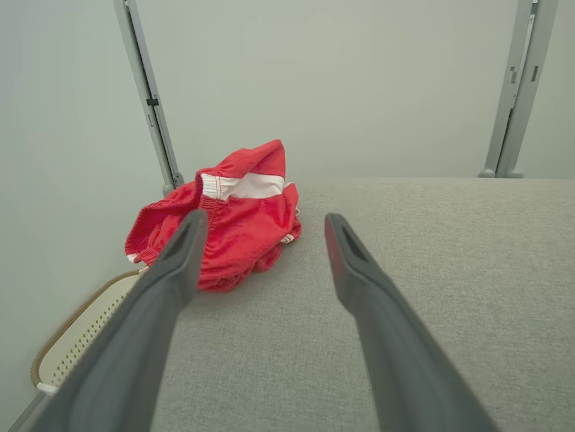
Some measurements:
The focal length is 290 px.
> Is the surface at (103, 308) further away from the camera than the surface at (476, 266)?
Yes
> What's the z-distance of the surface at (522, 362) from the camera? Answer in millimetres.
241 mm
> distance from camera to the surface at (39, 80)? Answer in millimetres.
482 mm
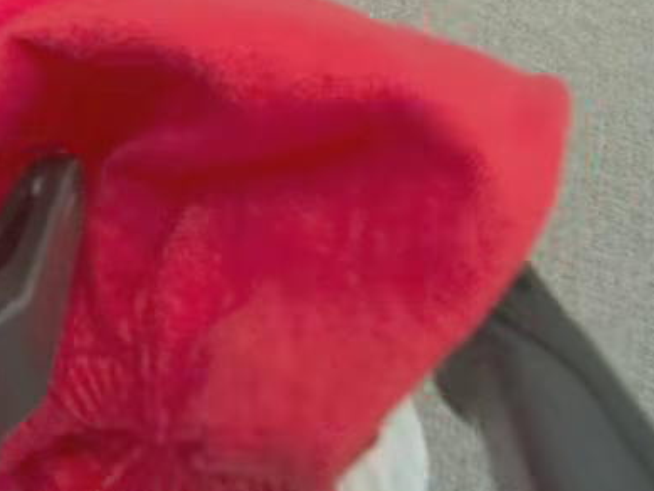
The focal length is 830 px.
> Is the surface at (432, 303) further away from the camera than the surface at (577, 199)?
No
> What's the z-distance of the surface at (335, 199) from the camera? Answer in millimetres.
81 mm
> distance from camera to the surface at (116, 15)? Answer in millimetres.
77 mm
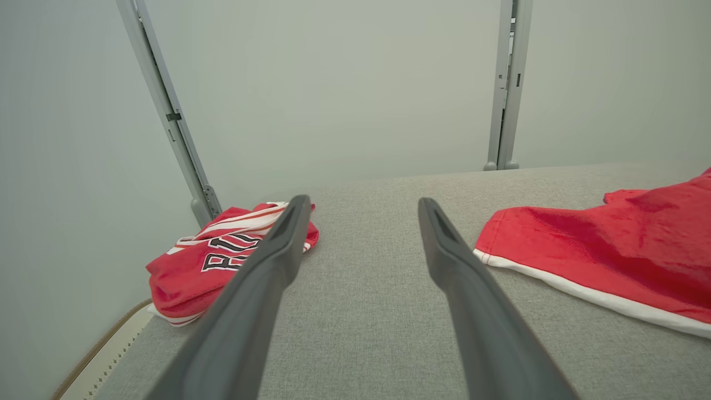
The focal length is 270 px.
> Is the surface at (225, 119) further away from the camera than the surface at (583, 344)?
Yes
> What's the z-distance of the surface at (340, 250) from the camera? Answer in millimetres.
347 mm
> distance from camera to the surface at (81, 100)? Answer in millimetres.
516 mm
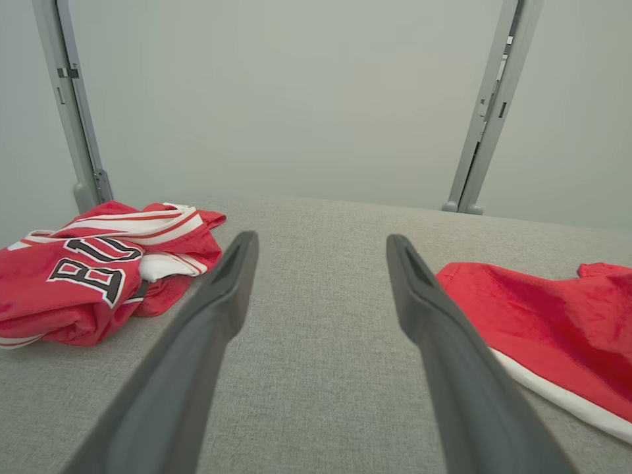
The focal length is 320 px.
> Is the surface at (289, 342) further away from the camera than the surface at (325, 184)?
No
> What's the z-distance of the surface at (228, 55) from the camera? Answer in millimetres.
717 mm
> distance from camera to the surface at (51, 413)? Answer in millimetres.
203 mm
